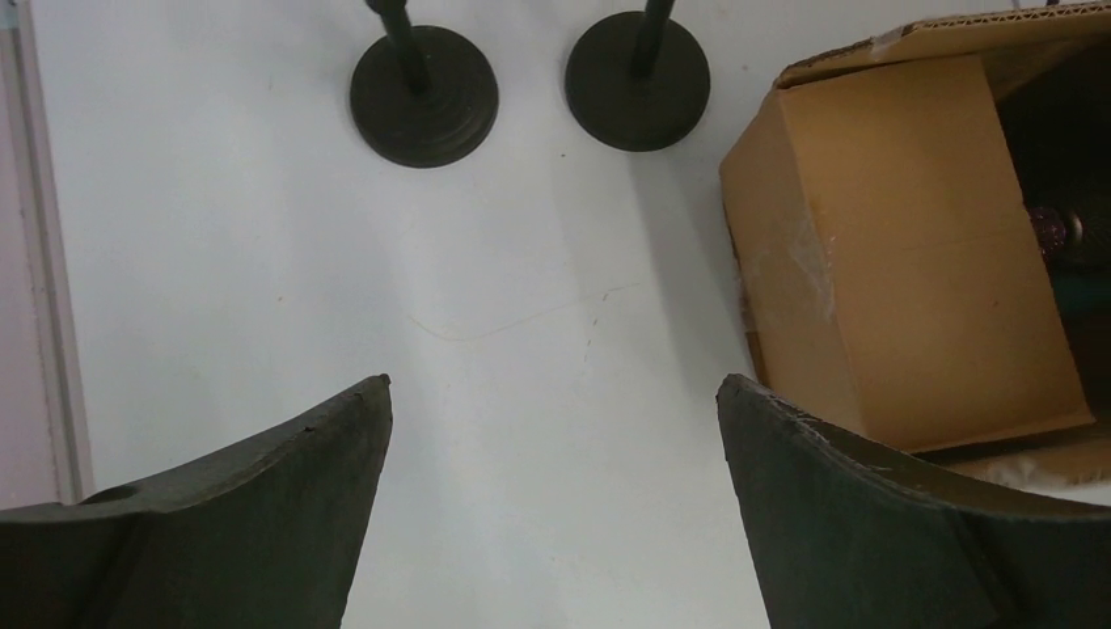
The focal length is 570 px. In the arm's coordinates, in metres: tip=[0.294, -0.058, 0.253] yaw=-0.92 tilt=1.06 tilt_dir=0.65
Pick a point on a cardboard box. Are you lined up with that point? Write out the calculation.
Cardboard box: at (908, 341)
Going straight down, the gripper lands at: (555, 410)
Gap right in the picture ≈ 0.172 m
Gap up in the picture ≈ 0.028 m
Picture right, in the arm's axes = (cos(yaw), sin(yaw)) = (cos(-0.92), sin(-0.92)) = (0.606, -0.796)
Picture up, in the arm's axes = (-sin(yaw), cos(yaw)) = (0.796, 0.606)
Move = gap right × picture right + gap up × picture up = 0.172 × (0.606, -0.796) + 0.028 × (0.796, 0.606) = (0.127, -0.120) m
New position = tip + move = (0.294, -0.058) + (0.127, -0.120) = (0.421, -0.178) m
Length of the move = √(0.127² + (-0.120)²) = 0.175 m
Lined up (within 0.02 m)? 0.175 ≥ 0.02, so no
